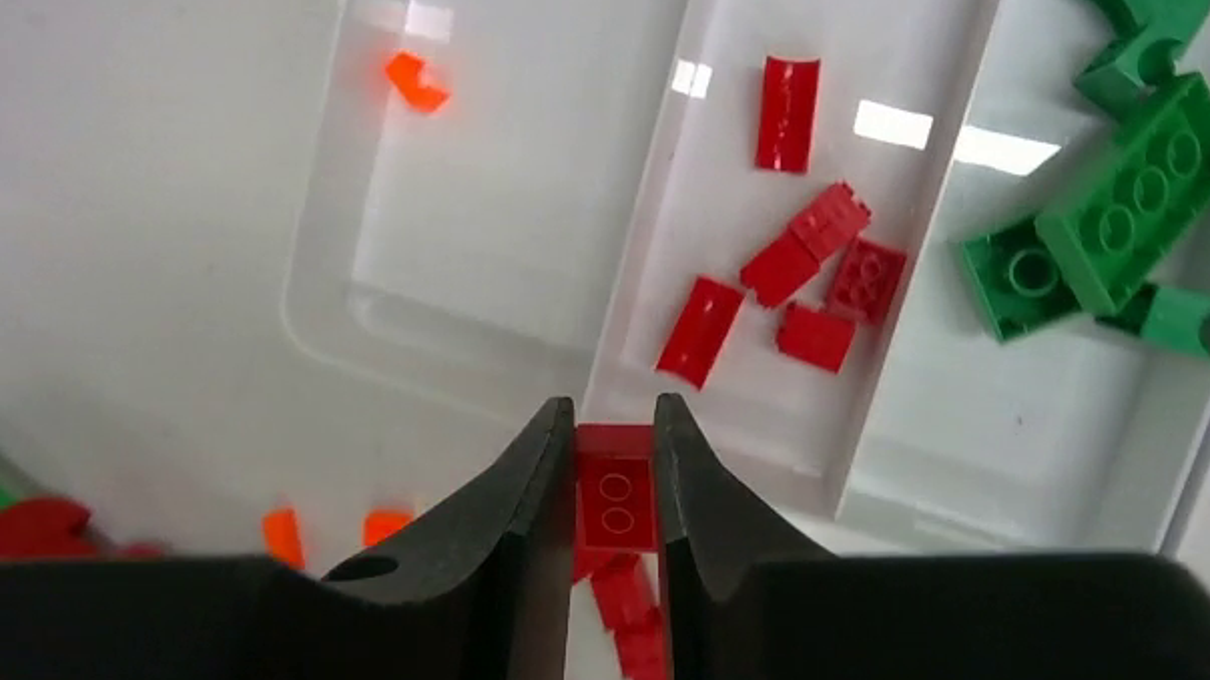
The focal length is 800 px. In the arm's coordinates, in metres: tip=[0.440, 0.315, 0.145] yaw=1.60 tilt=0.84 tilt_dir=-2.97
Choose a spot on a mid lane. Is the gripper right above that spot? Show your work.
Mid lane: pixel (803, 5)
Where the gripper would land: (679, 357)
Offset right in the image ≈ 0.039 m
Offset up in the image ≈ 0.108 m
Image right, in the arm's axes = (cos(yaw), sin(yaw)) = (cos(1.60), sin(1.60)) = (-0.029, 1.000)
Image up, in the arm's axes = (-sin(yaw), cos(yaw)) = (-1.000, -0.029)
Move = offset right × image right + offset up × image up = 0.039 × (-0.029, 1.000) + 0.108 × (-1.000, -0.029) = (-0.109, 0.036) m
New position = tip + move = (0.440, 0.315) + (-0.109, 0.036) = (0.331, 0.351) m
Length of the move = √((-0.109)² + 0.036²) = 0.115 m
Lined up (within 0.02 m)? 0.115 ≥ 0.02, so no
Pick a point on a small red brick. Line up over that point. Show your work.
Small red brick: pixel (617, 496)
Where the gripper would land: (679, 357)
Offset right in the image ≈ 0.002 m
Offset up in the image ≈ -0.014 m
Image right, in the arm's axes = (cos(yaw), sin(yaw)) = (cos(1.60), sin(1.60)) = (-0.029, 1.000)
Image up, in the arm's axes = (-sin(yaw), cos(yaw)) = (-1.000, -0.029)
Move = offset right × image right + offset up × image up = 0.002 × (-0.029, 1.000) + (-0.014) × (-1.000, -0.029) = (0.014, 0.002) m
New position = tip + move = (0.440, 0.315) + (0.014, 0.002) = (0.454, 0.317) m
Length of the move = √(0.014² + 0.002²) = 0.014 m
Lined up to begin with (within 0.02 m)? 0.014 < 0.02, so yes
